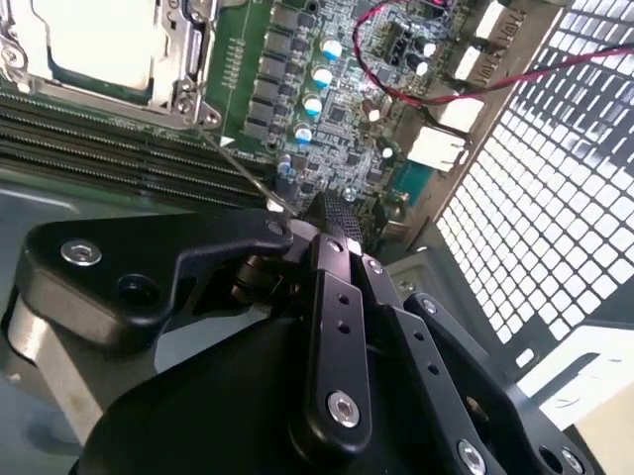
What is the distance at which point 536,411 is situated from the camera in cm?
8.9

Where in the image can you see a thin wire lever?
(239, 163)

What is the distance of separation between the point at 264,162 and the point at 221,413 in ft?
0.524

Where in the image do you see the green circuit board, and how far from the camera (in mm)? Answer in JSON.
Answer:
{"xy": [347, 110], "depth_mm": 193}

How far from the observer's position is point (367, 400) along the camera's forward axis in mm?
67

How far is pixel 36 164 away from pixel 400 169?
18.8 centimetres

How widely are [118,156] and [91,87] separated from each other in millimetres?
35

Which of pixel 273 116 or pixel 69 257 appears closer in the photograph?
pixel 69 257

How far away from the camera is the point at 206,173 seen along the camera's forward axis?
20.7cm

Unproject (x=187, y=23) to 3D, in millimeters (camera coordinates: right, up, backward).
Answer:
(-52, 87, -158)

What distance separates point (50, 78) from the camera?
0.167 m

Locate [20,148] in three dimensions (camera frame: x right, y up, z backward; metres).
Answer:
(-0.145, 0.043, -0.190)

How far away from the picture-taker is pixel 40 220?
19.0 centimetres

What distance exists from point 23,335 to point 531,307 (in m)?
0.139

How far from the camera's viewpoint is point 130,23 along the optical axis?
0.156 meters

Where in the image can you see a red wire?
(475, 95)

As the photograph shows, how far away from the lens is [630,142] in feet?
0.359

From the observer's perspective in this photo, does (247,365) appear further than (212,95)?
No

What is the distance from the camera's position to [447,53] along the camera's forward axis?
0.177 meters

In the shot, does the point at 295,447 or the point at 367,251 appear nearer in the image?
the point at 295,447
